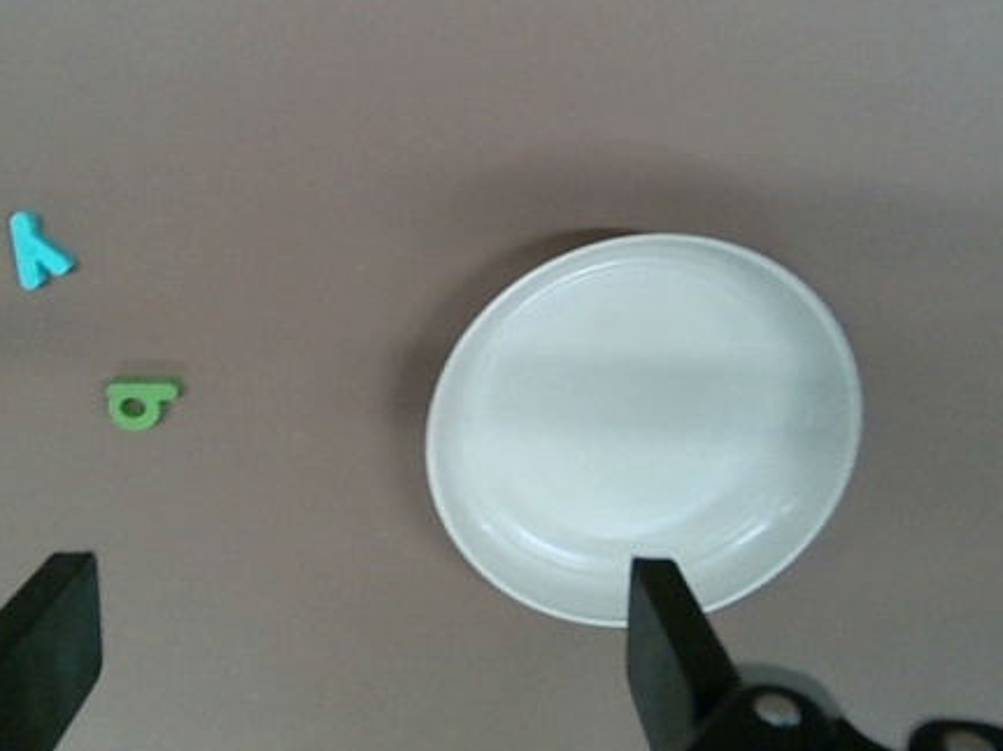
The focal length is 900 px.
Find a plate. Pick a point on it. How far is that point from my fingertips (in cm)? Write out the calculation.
Where the fingertips would meet: at (372, 577), depth ≈ 16.4 cm
Plate: at (650, 398), depth ≈ 42.5 cm
Forward = object depth - fingertip depth = 42.5 - 16.4 = 26.1 cm
Right of the fingertips ≈ 11.4 cm
Down from the fingertips ≈ 1.1 cm
Total distance = sqrt(forward^2 + right^2 + down^2) = sqrt(26.1^2 + 11.4^2 + 1.1^2) = 28.5 cm
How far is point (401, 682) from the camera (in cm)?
47.3
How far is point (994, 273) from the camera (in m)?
0.417
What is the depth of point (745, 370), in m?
0.422
